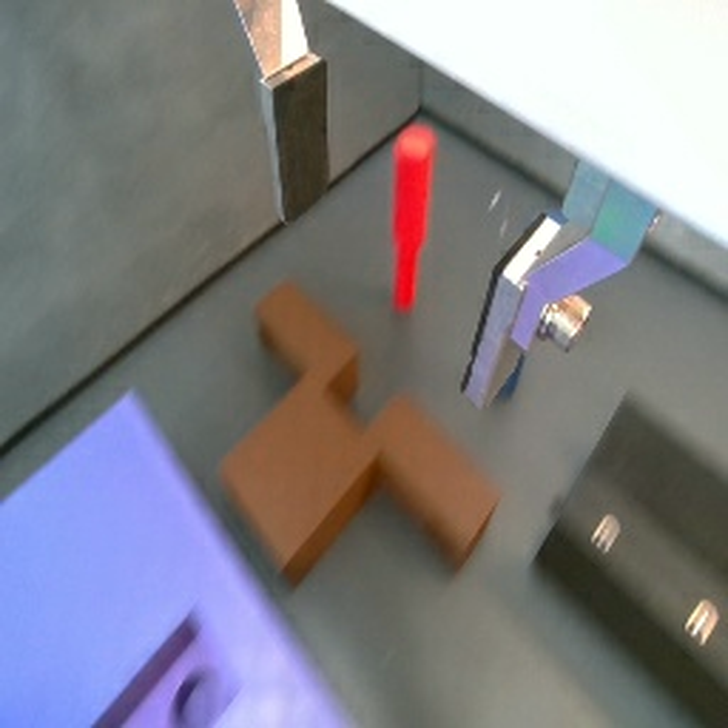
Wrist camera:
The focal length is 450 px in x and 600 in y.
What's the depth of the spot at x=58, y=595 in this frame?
19.2 centimetres.
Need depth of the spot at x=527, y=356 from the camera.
31.5 centimetres.
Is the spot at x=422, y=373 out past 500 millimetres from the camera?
No.
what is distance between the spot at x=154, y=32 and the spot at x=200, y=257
12.6 centimetres.
